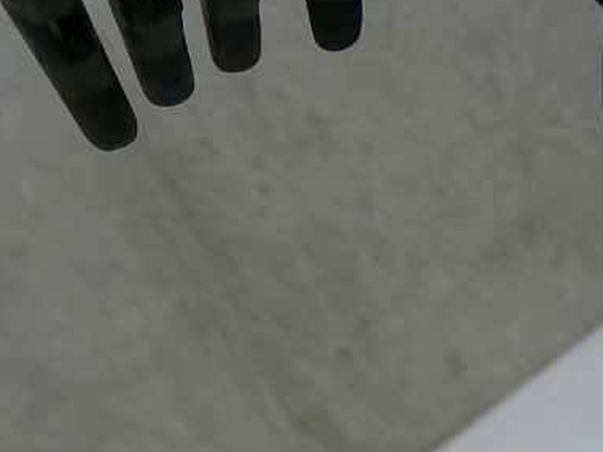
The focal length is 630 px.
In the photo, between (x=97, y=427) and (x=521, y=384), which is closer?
(x=97, y=427)

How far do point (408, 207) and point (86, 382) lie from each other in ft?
1.313

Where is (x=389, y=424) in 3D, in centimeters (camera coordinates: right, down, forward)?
(9.8, 22.2, 67.7)

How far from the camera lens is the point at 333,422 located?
661mm

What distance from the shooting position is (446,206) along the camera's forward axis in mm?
760

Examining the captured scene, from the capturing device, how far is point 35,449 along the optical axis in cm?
58.1

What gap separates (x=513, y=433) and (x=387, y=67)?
1.488ft

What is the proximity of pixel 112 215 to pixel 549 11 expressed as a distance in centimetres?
65.0

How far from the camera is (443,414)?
2.285 ft

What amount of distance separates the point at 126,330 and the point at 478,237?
1.389 feet

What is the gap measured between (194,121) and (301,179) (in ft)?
0.426

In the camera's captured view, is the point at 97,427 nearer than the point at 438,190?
Yes

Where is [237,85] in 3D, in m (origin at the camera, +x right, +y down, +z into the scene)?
(-0.069, -0.155, 0.720)

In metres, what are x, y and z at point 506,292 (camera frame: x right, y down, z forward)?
(0.256, 0.082, 0.757)

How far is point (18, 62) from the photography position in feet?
2.168

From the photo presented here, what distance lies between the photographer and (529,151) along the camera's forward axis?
0.812 m

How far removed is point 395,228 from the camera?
734 mm

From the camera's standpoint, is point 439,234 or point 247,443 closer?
point 247,443

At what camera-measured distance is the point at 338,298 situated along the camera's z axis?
27.34 inches

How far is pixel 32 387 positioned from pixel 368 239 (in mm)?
378

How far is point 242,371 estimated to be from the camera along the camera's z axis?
649mm
